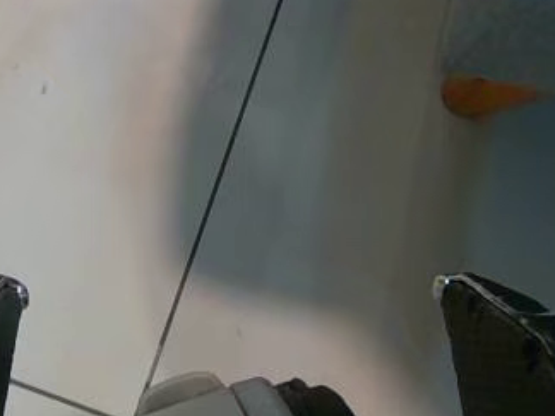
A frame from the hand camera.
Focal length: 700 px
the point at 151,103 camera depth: 53 centimeters
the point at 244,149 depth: 53 centimeters
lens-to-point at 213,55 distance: 54 centimeters
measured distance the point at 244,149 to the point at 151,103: 8 centimeters
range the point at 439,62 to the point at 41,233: 33 centimeters
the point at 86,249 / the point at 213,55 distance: 18 centimeters
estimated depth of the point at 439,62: 56 centimeters
